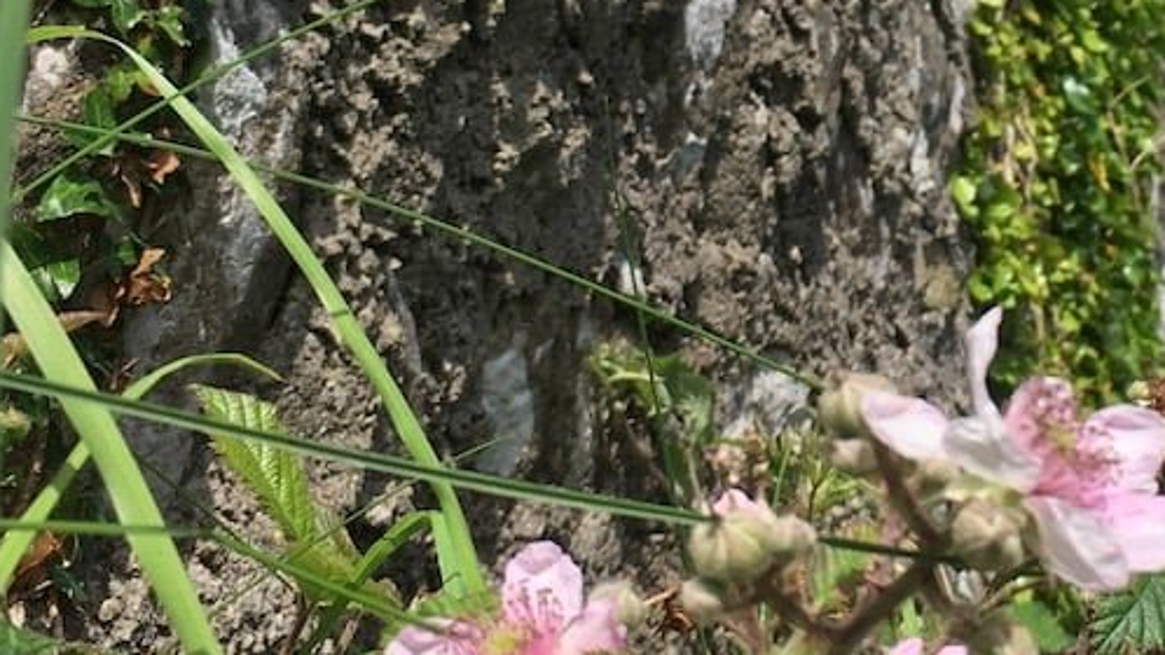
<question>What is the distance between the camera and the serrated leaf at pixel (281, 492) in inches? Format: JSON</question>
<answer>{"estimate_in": 14.3}</answer>
